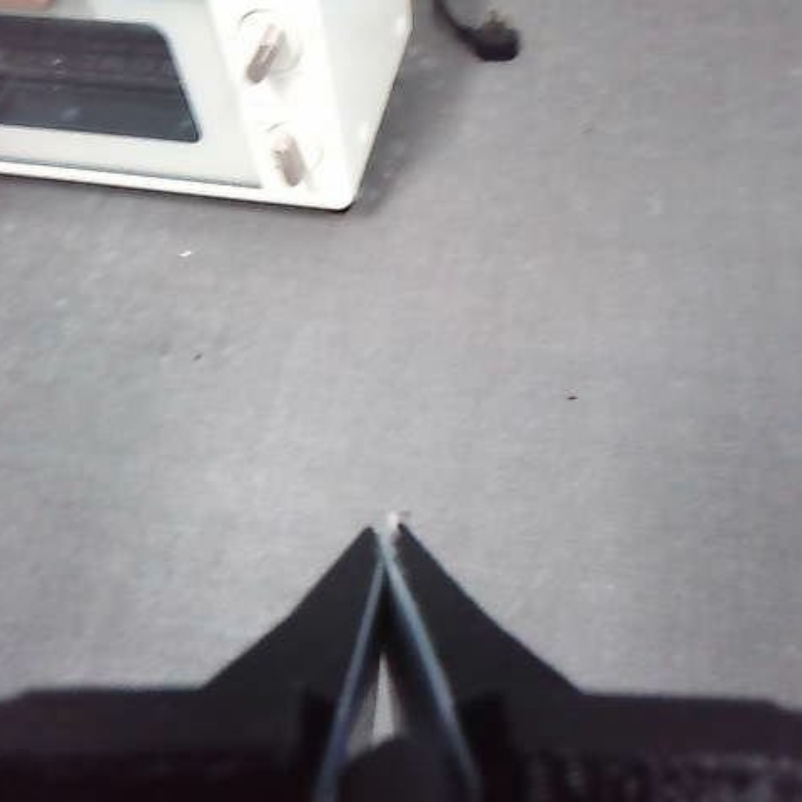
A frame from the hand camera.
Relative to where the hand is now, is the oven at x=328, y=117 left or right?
In this image, the oven sits on the gripper's left.
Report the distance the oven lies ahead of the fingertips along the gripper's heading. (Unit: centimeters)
The oven lies ahead of the gripper tips, along the gripper axis, by 38 cm.
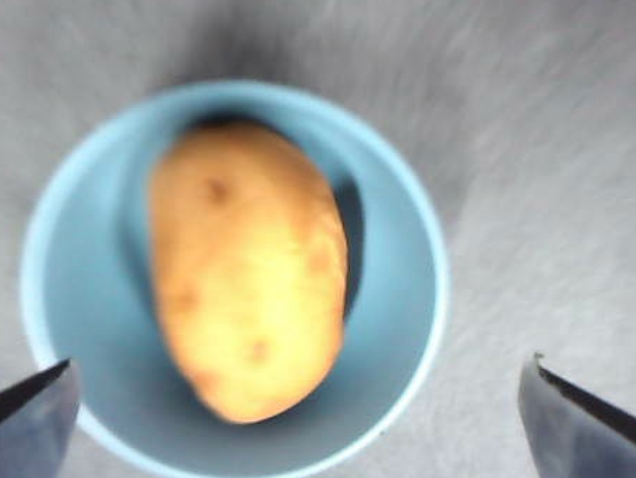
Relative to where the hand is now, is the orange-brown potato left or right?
In this image, the orange-brown potato sits on the gripper's left.
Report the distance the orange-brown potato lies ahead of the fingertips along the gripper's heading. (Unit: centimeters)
The orange-brown potato lies ahead of the gripper tips, along the gripper axis, by 5 cm.
